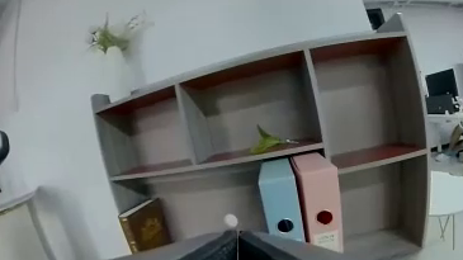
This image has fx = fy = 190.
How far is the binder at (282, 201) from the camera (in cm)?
30.6
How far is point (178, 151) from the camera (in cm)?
61.8
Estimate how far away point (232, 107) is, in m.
0.566
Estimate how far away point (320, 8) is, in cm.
48.3
